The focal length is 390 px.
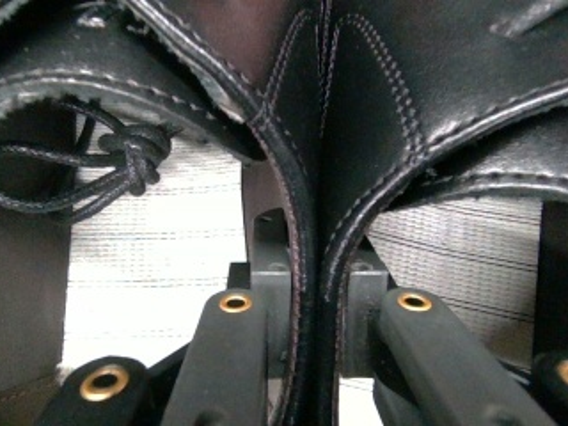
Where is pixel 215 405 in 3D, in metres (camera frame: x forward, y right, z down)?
(0.050, -0.009, 0.025)

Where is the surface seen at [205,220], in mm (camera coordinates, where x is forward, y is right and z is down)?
(224, -46, 5)

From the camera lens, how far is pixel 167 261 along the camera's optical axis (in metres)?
0.223

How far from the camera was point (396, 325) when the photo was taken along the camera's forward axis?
6.8 centimetres

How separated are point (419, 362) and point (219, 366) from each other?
3.1cm

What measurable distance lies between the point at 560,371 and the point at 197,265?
188mm

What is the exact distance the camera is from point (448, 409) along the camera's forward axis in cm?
5.1

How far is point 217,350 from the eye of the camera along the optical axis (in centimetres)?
6.0

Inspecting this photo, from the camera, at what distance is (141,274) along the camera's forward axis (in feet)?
0.732

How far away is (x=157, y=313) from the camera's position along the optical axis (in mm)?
221

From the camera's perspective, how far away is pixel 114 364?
59 mm

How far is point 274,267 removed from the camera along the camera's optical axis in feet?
0.264

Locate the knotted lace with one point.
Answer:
(116, 155)
